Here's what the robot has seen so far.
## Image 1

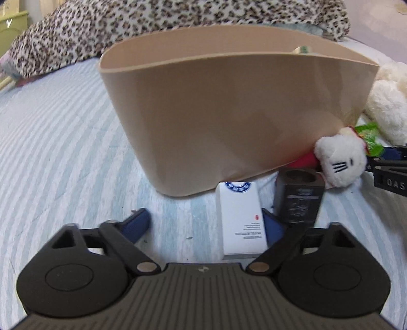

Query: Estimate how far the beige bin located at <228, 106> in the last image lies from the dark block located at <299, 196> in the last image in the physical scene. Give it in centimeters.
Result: Measured point to point, the dark block located at <299, 196> in the last image and the beige bin located at <228, 106> in the last image are 7.3 centimetres apart.
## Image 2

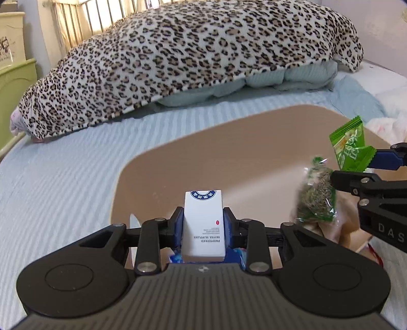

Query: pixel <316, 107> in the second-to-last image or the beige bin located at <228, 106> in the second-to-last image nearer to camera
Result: Of pixel <316, 107> in the second-to-last image and the beige bin located at <228, 106> in the second-to-last image, the camera is closer to the beige bin located at <228, 106> in the second-to-last image.
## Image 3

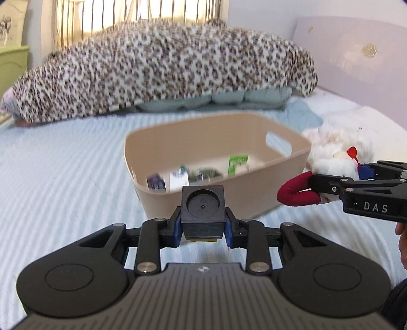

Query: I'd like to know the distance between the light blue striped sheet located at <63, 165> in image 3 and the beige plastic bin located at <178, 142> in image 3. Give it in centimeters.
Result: The direct distance between the light blue striped sheet located at <63, 165> in image 3 and the beige plastic bin located at <178, 142> in image 3 works out to 31.2 centimetres.
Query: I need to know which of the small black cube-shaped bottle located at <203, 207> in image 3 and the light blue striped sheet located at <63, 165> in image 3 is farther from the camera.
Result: When the small black cube-shaped bottle located at <203, 207> in image 3 and the light blue striped sheet located at <63, 165> in image 3 are compared by camera distance, the farther is the light blue striped sheet.
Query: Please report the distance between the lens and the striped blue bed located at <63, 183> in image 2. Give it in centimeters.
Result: The z-distance from the camera to the striped blue bed located at <63, 183> in image 2 is 37.4 centimetres.
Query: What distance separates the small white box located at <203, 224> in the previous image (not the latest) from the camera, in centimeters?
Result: The small white box located at <203, 224> in the previous image (not the latest) lies at roughly 12.2 centimetres from the camera.
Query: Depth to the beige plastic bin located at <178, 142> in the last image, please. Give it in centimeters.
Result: The distance between the lens and the beige plastic bin located at <178, 142> in the last image is 39.2 centimetres.
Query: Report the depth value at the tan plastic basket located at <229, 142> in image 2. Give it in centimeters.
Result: Along the camera's viewing axis, the tan plastic basket located at <229, 142> in image 2 is 25.7 centimetres out.
